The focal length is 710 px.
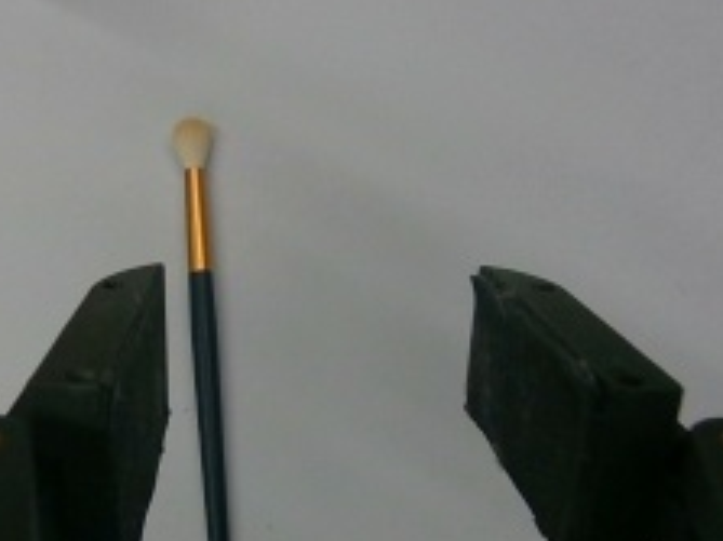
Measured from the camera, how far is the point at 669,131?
245 mm

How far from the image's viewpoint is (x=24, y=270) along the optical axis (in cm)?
22.0

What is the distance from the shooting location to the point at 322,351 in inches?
8.59

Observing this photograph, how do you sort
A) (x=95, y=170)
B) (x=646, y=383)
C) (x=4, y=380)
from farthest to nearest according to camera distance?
(x=95, y=170), (x=4, y=380), (x=646, y=383)

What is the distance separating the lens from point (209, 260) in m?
0.218

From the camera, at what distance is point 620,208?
0.236m

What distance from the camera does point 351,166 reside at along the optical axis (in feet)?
0.773

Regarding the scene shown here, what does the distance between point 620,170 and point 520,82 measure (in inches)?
1.71

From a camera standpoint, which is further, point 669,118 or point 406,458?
point 669,118

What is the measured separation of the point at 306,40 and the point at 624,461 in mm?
205

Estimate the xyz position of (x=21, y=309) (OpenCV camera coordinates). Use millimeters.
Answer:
(-111, 13, 216)

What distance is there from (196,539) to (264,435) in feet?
0.117

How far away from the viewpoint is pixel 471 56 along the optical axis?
0.249 metres

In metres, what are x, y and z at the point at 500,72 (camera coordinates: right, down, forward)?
(0.046, -0.067, 0.248)

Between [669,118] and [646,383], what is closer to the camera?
[646,383]

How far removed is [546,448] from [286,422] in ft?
0.454

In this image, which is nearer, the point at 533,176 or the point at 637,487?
the point at 637,487

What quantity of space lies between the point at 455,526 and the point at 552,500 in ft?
0.440

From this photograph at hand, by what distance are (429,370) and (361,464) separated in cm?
3.5

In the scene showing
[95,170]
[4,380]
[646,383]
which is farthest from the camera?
[95,170]

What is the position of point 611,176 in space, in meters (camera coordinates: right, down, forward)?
(0.079, -0.030, 0.239)

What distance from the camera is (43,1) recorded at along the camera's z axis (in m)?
0.248

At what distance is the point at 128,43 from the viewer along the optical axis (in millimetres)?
245
